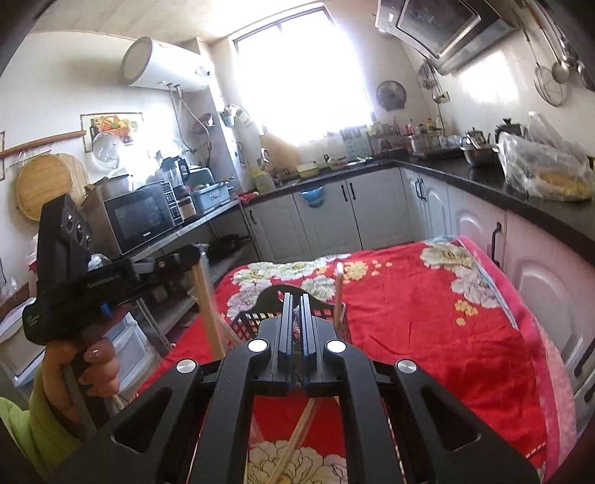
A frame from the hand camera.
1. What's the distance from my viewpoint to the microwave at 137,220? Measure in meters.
0.906 meters
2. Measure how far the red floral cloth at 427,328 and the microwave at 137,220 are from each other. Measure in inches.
46.4 inches
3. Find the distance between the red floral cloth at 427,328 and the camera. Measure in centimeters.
32.3 centimeters
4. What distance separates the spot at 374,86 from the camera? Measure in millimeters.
1688 millimeters
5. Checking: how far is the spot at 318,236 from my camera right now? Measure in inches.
71.1 inches
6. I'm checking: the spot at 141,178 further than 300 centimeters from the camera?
nope
